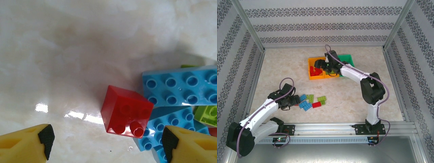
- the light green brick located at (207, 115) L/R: right
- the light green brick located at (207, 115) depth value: 0.153 metres
